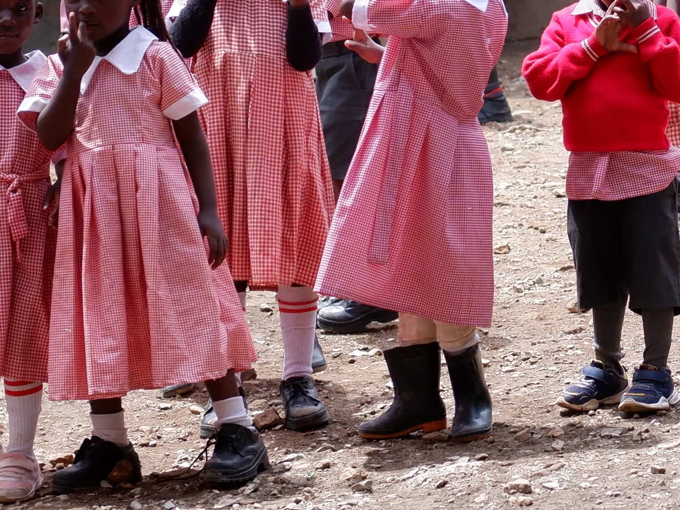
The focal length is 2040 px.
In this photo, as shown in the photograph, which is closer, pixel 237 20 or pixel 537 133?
pixel 237 20

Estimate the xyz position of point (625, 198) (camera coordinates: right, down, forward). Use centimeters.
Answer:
(66, -13, 471)

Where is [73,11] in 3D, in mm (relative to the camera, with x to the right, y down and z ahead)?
(-544, -499, 4234)

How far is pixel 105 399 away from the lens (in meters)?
4.46

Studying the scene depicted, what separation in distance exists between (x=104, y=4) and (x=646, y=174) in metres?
1.32

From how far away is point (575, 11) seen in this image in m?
4.84

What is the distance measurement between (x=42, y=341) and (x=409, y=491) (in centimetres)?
86

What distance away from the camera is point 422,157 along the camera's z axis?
4.57m

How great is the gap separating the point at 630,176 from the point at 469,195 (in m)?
0.40

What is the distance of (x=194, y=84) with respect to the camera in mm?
4347

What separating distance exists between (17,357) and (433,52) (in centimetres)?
112

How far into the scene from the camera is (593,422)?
189 inches

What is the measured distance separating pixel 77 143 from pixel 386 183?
0.69 metres

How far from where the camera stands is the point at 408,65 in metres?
4.56

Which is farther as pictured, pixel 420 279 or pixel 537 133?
pixel 537 133

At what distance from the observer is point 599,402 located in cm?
494

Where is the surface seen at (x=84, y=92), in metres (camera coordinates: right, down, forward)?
(-0.53, -0.34, 4.32)

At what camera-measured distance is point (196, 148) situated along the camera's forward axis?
4.39 metres

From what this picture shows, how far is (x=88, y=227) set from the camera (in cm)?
429

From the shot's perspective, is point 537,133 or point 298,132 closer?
point 298,132

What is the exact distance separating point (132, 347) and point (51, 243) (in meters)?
0.30
